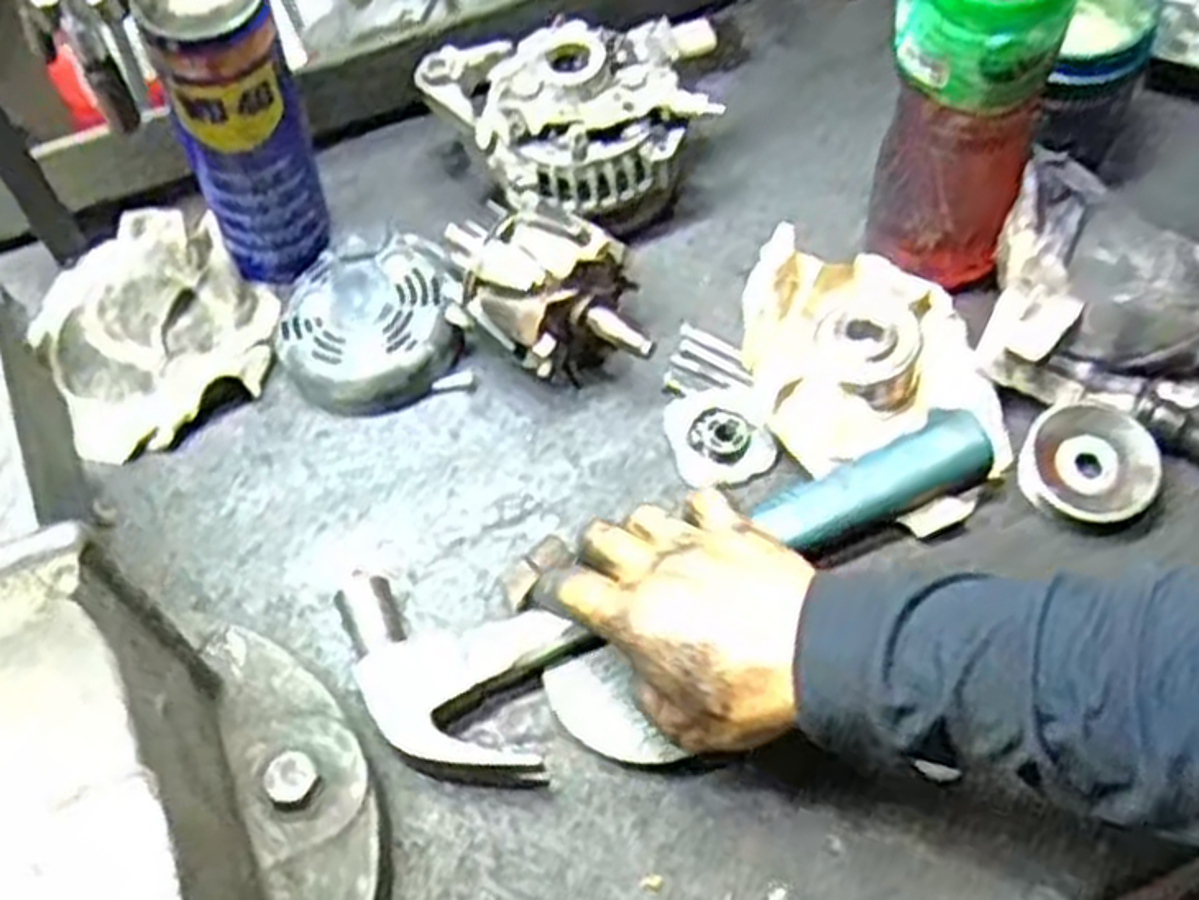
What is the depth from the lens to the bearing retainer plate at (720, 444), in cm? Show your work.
Edges: (665, 438), (774, 438)
Physical span parallel to the image plane ~ 5.9 cm
Span in pixels = 774 - 665 = 109 px
Focal length ~ 1260 px
Distance = focal length * physical span / span in pixels = 1260 * 5.9 / 109 = 68.2 cm
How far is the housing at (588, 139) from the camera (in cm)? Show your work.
Edges: (427, 104), (723, 104)
Physical span parallel to the image plane ~ 17.0 cm
Span in pixels = 723 - 427 = 296 px
Distance = focal length * physical span / span in pixels = 1260 * 17.0 / 296 = 72.4 cm
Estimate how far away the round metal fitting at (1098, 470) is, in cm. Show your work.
Edges: (1016, 468), (1163, 468)
Physical span parallel to the image plane ~ 7.9 cm
Span in pixels = 1163 - 1016 = 147 px
Distance = focal length * physical span / span in pixels = 1260 * 7.9 / 147 = 67.7 cm
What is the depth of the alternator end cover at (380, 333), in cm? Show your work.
Edges: (275, 338), (464, 338)
Physical span parallel to the image plane ~ 10.7 cm
Span in pixels = 464 - 275 = 189 px
Distance = focal length * physical span / span in pixels = 1260 * 10.7 / 189 = 71.3 cm
